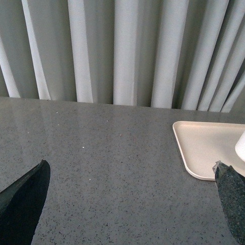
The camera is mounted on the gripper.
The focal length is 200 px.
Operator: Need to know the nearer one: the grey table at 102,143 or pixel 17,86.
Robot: grey table at 102,143
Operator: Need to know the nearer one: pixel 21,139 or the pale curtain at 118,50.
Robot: pixel 21,139
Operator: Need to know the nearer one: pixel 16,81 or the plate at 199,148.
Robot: plate at 199,148
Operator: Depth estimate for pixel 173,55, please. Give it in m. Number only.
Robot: 0.606
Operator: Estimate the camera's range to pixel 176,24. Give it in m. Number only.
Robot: 0.557
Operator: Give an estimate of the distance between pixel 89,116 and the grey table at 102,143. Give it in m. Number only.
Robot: 0.152
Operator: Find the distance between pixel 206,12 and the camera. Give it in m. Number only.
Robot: 0.548
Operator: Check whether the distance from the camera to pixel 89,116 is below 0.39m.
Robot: No.
